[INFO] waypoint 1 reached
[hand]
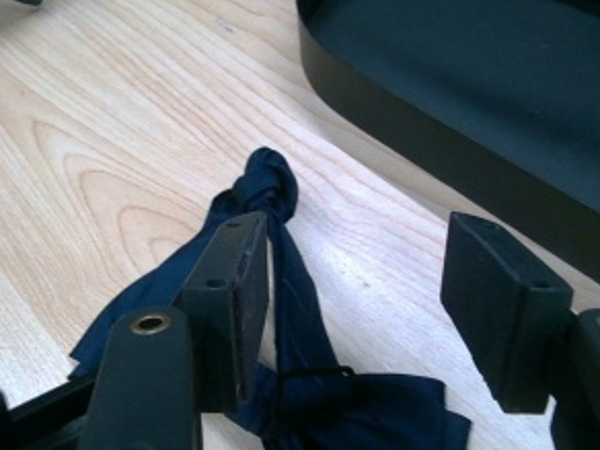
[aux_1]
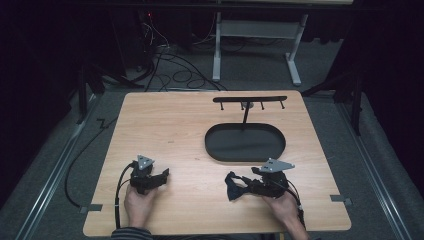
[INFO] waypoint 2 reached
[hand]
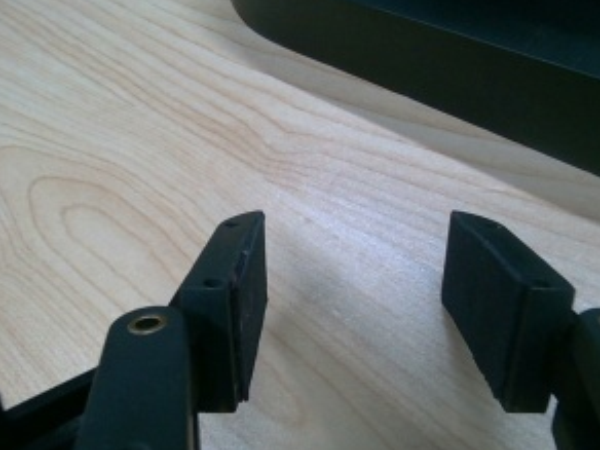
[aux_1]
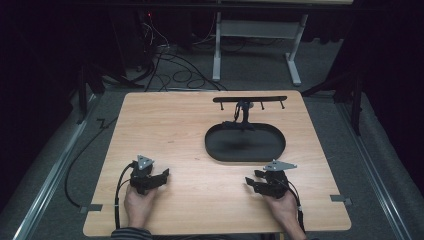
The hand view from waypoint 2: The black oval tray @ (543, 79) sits 4.1 inches from the camera.
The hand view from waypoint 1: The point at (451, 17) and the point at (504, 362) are 8.3 inches apart.
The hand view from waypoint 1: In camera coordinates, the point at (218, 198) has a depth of 6.8 inches.
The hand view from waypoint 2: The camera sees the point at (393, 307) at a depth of 4.3 inches.
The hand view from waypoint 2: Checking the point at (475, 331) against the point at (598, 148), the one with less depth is the point at (475, 331).
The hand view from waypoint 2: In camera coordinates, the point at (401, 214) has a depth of 4.8 inches.
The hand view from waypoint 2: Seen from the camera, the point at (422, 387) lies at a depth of 3.9 inches.
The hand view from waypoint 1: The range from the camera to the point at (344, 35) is 9.1 inches.
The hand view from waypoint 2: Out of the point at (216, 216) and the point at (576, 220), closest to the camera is the point at (576, 220).
